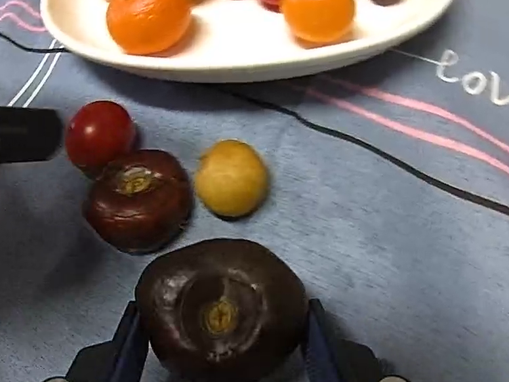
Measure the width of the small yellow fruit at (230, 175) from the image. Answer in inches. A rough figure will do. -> 1 in
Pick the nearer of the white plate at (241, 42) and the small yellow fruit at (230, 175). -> the small yellow fruit
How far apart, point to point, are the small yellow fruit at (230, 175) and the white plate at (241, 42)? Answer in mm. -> 89 mm
